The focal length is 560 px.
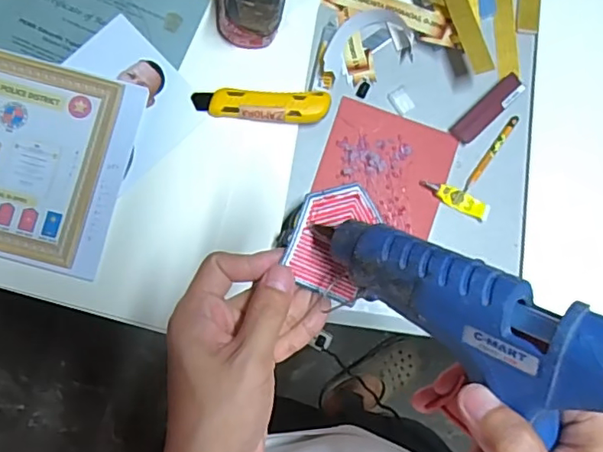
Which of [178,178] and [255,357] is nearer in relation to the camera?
[255,357]

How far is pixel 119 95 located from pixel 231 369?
16.10 inches

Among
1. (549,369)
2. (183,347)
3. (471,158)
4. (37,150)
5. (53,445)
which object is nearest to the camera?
(549,369)

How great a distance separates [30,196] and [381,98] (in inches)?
15.55

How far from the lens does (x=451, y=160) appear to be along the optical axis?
2.082ft

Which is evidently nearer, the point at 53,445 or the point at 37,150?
the point at 37,150

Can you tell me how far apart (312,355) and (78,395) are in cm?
53.3

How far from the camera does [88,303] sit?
22.12 inches

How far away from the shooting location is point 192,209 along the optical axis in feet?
1.942

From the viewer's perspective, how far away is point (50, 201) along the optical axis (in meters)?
0.575

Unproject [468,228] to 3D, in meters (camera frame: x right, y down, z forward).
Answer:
(0.184, 0.003, 0.629)

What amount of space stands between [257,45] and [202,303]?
0.380 meters

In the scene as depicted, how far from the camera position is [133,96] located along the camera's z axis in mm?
596

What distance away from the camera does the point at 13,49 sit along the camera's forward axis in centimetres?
58.7

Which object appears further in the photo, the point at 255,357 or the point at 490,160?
the point at 490,160

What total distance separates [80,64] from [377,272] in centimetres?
46.1

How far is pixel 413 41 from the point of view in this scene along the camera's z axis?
645mm

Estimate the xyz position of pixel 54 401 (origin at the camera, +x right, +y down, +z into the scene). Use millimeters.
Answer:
(-551, 392, 1225)

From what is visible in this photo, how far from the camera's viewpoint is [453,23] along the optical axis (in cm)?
61.4

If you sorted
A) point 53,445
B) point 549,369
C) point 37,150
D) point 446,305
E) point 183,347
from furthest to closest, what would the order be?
point 53,445, point 37,150, point 183,347, point 446,305, point 549,369

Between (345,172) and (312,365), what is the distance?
0.778 meters

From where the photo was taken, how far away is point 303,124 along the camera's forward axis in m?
0.624

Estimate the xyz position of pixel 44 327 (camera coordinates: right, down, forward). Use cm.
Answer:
(-57.0, 22.5, 121.7)
